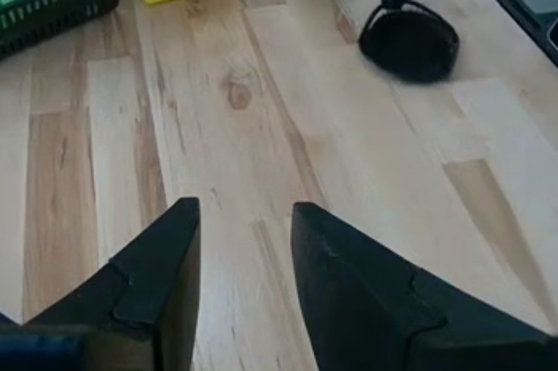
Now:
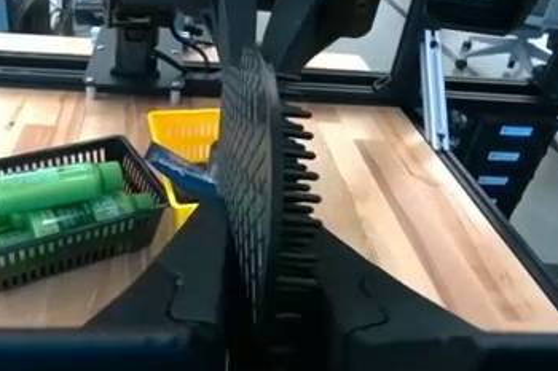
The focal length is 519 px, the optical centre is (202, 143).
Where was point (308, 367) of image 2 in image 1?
on the gripper
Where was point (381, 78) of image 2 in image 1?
out of view
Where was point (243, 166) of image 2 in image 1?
moved
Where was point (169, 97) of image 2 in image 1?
out of view
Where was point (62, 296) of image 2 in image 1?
[44, 61]
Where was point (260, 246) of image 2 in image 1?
on the gripper
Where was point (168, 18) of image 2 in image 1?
out of view
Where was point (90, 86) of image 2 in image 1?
out of view
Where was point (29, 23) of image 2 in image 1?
out of view
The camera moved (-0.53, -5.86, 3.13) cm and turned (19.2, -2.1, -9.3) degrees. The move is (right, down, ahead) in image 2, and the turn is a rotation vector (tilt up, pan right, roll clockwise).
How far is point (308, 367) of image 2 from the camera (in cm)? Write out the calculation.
In image 1: it moves with the camera, so can't triangulate
Depth by eye ≈ 7.2 cm
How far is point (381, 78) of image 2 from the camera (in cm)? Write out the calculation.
In image 1: out of view, so can't triangulate
Depth by eye ≈ 71.4 cm
